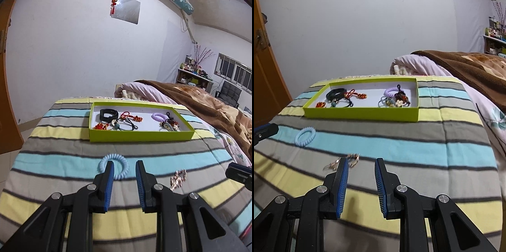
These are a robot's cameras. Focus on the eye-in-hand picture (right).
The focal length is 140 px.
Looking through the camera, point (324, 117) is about 12.3 inches away.
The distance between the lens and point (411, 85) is 14.5 inches.
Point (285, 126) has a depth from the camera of 12.2 inches.
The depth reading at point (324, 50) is 43.0 inches.
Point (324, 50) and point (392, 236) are 54.8 inches apart.
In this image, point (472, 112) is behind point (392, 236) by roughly 5.7 inches.
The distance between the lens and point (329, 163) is 8.4 inches.
